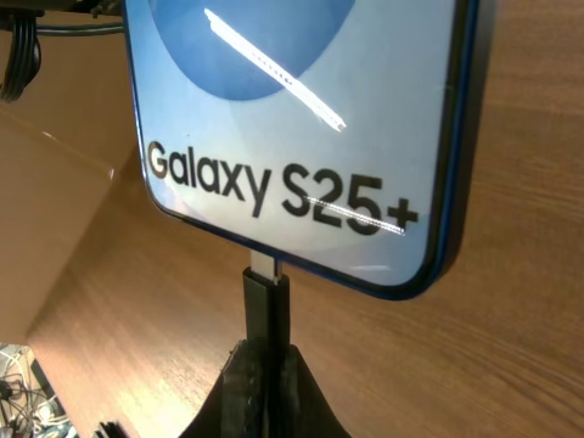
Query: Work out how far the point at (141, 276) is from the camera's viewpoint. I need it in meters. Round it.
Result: 0.65
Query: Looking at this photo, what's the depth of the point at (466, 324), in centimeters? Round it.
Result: 38
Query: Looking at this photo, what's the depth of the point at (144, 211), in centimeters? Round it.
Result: 72
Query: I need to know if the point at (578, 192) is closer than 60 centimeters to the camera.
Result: Yes.
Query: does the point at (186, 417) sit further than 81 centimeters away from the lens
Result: No.
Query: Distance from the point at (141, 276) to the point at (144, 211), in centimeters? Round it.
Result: 13
